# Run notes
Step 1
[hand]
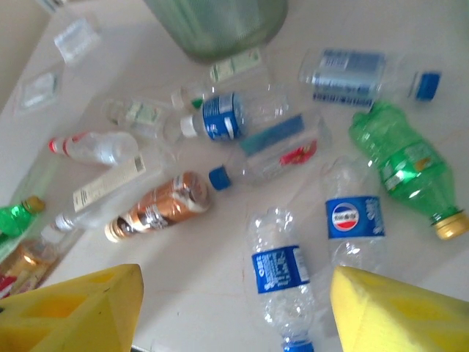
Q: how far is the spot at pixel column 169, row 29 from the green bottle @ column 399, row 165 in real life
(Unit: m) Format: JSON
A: {"answer_m": 0.396}
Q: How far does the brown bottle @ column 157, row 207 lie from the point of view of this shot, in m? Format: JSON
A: {"answer_m": 0.371}
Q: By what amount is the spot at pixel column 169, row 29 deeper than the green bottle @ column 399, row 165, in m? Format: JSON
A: {"answer_m": 0.174}
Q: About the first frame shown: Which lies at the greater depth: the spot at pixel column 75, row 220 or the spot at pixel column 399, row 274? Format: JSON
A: {"answer": "spot at pixel column 75, row 220"}
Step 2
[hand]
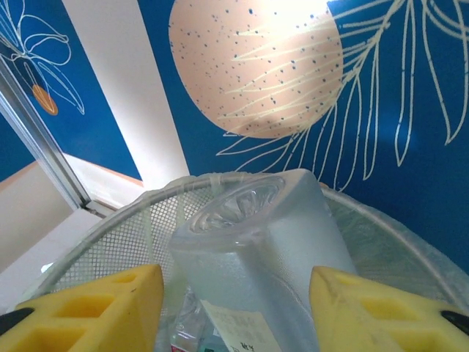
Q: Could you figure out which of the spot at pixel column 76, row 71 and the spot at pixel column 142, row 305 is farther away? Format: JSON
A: {"answer": "spot at pixel column 76, row 71"}
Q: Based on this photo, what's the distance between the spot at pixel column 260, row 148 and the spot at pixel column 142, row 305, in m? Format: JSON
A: {"answer_m": 0.255}
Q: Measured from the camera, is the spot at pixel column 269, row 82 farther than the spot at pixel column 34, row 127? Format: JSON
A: {"answer": false}
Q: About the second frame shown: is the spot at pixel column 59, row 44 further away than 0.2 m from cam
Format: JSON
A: {"answer": true}
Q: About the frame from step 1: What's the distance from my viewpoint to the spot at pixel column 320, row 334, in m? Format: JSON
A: {"answer_m": 0.310}
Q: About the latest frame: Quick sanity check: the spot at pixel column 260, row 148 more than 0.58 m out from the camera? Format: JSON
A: {"answer": false}
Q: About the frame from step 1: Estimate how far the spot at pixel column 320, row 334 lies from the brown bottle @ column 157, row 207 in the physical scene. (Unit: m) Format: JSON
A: {"answer_m": 0.240}
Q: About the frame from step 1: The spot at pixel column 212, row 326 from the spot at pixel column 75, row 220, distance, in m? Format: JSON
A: {"answer_m": 0.247}
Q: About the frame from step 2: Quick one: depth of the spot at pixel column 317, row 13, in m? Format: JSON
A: {"answer_m": 0.204}
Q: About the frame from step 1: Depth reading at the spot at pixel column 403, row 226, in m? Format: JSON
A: {"answer_m": 0.320}
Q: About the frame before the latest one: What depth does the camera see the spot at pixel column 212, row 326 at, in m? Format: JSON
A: {"answer_m": 0.349}
